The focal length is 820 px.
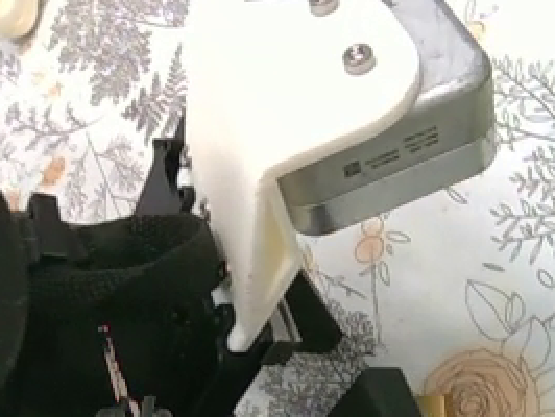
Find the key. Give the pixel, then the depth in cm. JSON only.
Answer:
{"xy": [111, 359], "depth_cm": 18.6}

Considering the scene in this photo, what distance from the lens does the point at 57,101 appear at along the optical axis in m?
0.539

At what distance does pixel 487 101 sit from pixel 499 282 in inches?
5.81

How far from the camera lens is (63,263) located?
188 millimetres

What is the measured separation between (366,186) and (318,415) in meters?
0.173

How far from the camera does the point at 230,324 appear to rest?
0.595ft

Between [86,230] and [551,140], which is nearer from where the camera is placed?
[86,230]

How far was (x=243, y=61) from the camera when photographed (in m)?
0.162

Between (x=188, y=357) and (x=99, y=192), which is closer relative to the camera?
(x=188, y=357)

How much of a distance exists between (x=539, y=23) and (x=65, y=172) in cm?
28.6

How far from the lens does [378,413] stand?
164 mm

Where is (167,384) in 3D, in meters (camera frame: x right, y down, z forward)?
(-0.026, 0.042, 0.193)

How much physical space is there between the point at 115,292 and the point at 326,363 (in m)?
0.150

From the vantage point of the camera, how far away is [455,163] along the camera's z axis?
16.4 centimetres

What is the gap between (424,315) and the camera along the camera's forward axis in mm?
302

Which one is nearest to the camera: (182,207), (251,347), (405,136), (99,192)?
(405,136)

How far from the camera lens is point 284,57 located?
0.159 metres

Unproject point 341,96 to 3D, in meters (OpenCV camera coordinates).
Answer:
(0.011, -0.019, 0.151)
